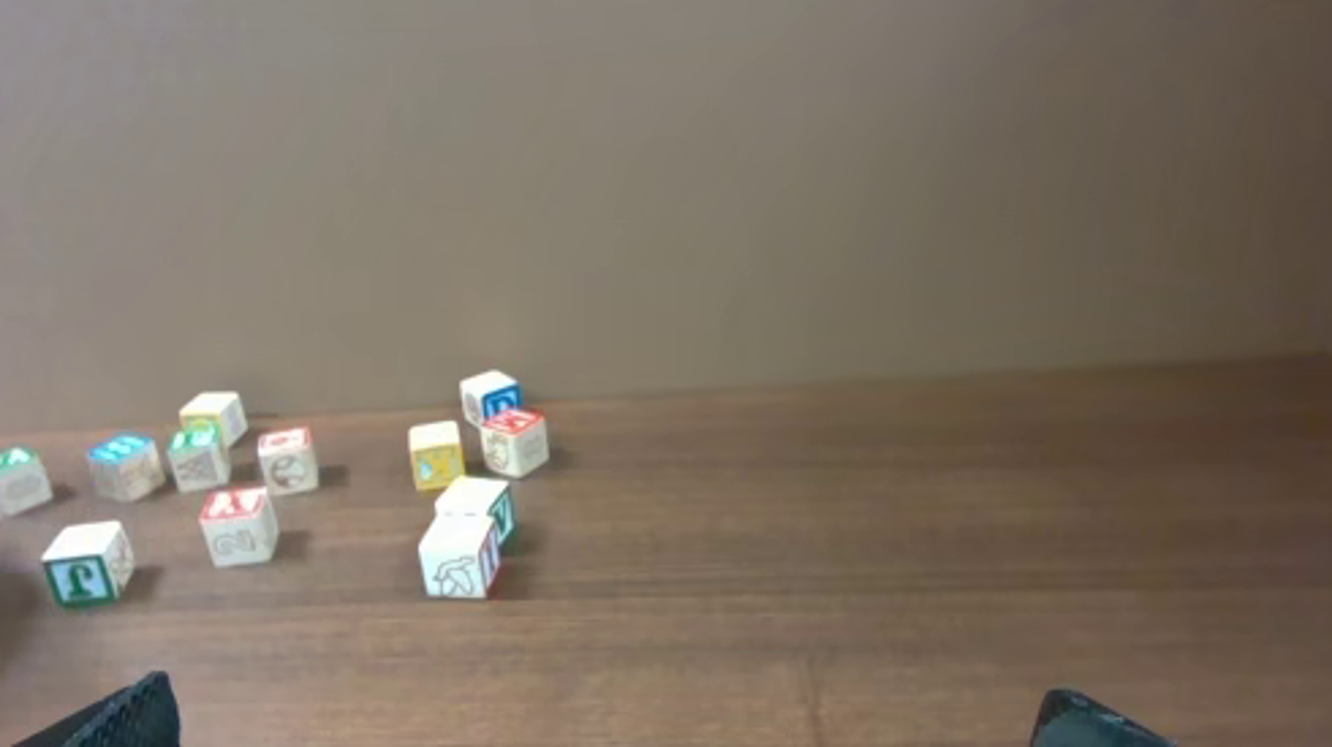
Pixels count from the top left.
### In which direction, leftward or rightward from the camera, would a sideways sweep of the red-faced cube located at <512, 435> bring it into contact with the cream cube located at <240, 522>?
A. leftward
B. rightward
A. leftward

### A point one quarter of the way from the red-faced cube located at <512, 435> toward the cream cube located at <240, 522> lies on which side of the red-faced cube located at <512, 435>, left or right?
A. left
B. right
A. left

